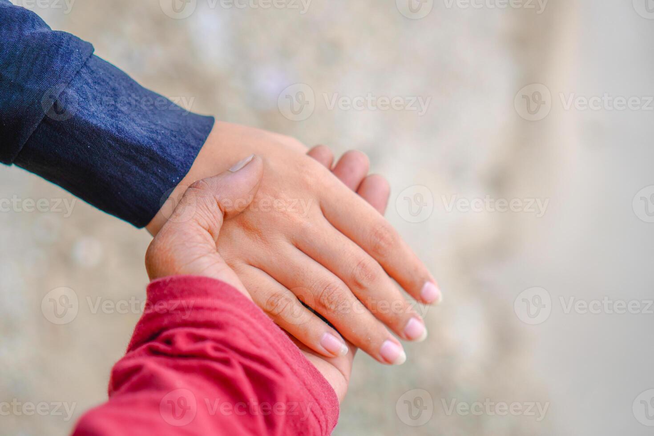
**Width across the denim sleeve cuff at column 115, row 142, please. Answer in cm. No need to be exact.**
8 cm.

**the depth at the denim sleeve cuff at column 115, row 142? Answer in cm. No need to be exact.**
38 cm.

